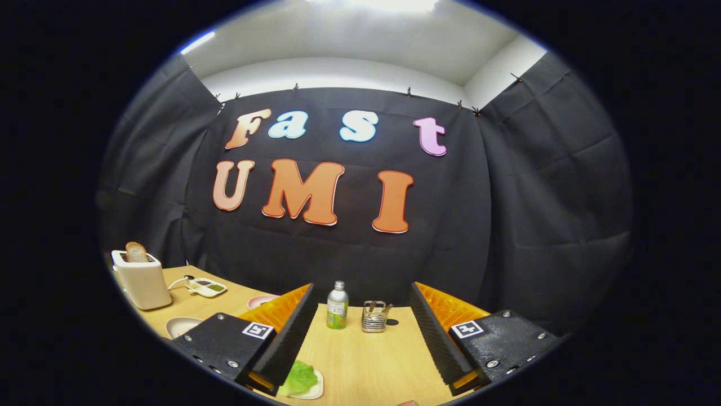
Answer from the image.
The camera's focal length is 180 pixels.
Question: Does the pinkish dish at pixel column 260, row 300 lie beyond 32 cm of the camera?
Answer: yes

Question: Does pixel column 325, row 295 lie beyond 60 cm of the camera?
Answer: yes

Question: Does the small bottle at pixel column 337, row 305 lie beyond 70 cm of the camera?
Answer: no

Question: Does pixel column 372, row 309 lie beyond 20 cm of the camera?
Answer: yes

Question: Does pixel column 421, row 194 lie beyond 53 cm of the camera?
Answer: yes

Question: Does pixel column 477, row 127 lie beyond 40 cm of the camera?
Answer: yes

